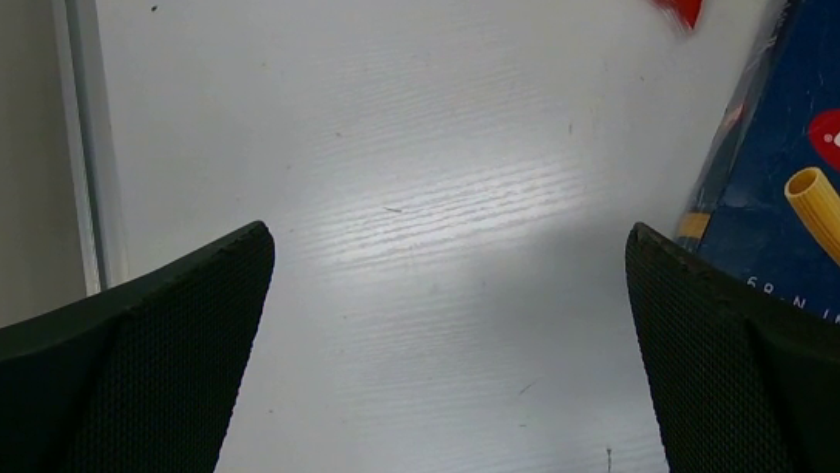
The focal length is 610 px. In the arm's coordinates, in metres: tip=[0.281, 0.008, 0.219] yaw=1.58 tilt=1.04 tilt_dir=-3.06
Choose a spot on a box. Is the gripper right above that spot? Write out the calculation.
Box: pixel (828, 203)
Going straight down, the gripper lands at: (502, 245)
Gap right in the picture ≈ 0.149 m
Gap up in the picture ≈ 0.018 m
Picture right, in the arm's axes = (cos(yaw), sin(yaw)) = (cos(1.58), sin(1.58)) = (-0.009, 1.000)
Picture up, in the arm's axes = (-sin(yaw), cos(yaw)) = (-1.000, -0.009)
Move = gap right × picture right + gap up × picture up = 0.149 × (-0.009, 1.000) + 0.018 × (-1.000, -0.009) = (-0.019, 0.149) m
Goal = tip + move = (0.281, 0.008) + (-0.019, 0.149) = (0.262, 0.157) m
Length of the move = √((-0.019)² + 0.149²) = 0.150 m
Lined up (within 0.02 m)? 0.150 ≥ 0.02, so no
